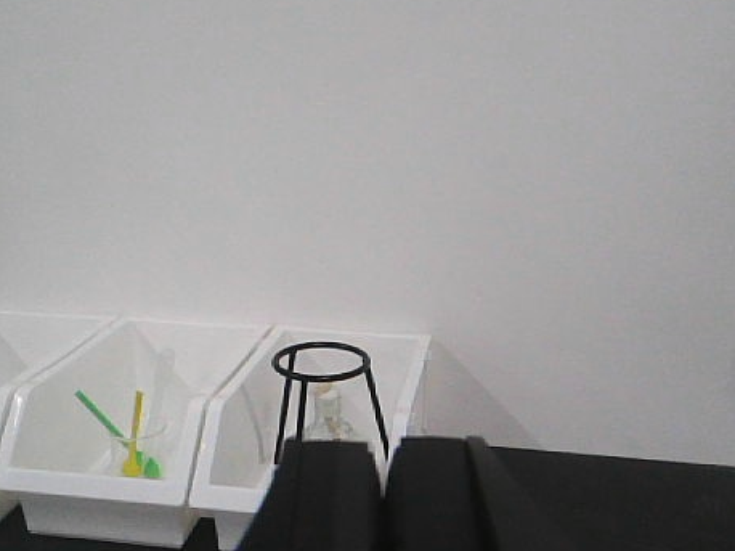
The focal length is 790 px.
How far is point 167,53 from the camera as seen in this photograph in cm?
73.0

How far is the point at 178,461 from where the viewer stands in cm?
59.1

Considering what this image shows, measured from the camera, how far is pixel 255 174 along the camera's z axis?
0.75 metres

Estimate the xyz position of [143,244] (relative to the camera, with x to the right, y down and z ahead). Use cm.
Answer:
(-22.0, -3.0, 78.4)

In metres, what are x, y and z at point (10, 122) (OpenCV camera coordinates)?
(-0.342, -0.146, 0.772)

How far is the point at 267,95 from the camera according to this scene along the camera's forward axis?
72.5 centimetres

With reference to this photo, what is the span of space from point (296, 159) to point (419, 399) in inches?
9.73

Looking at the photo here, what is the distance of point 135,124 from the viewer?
0.75 metres

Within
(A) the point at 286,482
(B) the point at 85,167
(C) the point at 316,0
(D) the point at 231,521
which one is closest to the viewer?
(A) the point at 286,482

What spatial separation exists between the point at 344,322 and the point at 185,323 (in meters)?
0.16

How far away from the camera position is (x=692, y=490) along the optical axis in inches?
27.66

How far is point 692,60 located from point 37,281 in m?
0.65

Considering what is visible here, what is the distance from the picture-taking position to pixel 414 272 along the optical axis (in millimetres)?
746

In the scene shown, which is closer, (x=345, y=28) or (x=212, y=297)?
(x=345, y=28)

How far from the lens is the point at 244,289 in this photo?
0.78 meters

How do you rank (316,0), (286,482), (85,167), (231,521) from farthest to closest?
(85,167) > (316,0) > (231,521) > (286,482)

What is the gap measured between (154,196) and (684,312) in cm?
50.5

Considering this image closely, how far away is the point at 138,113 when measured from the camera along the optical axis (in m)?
0.75

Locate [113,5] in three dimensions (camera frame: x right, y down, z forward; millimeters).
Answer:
(-230, -244, 726)

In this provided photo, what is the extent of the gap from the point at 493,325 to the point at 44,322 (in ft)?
1.48

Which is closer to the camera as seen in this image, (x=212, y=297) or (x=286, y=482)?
(x=286, y=482)

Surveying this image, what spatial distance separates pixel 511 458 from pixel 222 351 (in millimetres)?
301
